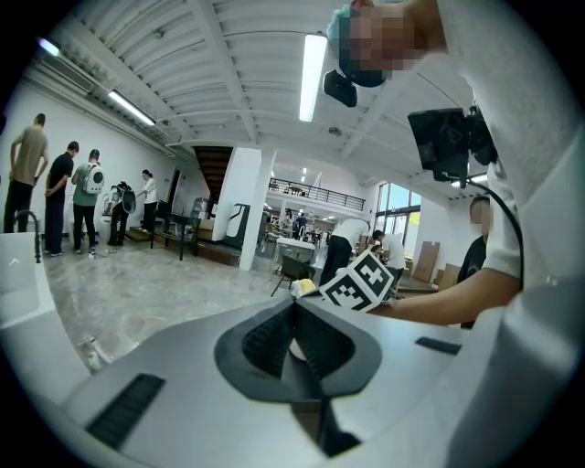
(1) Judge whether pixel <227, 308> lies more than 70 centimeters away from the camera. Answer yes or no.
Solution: yes
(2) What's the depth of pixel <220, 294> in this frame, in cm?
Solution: 158.9
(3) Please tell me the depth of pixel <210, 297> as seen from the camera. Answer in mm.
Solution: 1463
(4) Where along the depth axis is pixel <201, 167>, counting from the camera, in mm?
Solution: 3264
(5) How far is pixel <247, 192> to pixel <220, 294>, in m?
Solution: 2.471
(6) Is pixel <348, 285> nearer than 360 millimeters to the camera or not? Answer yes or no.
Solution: yes
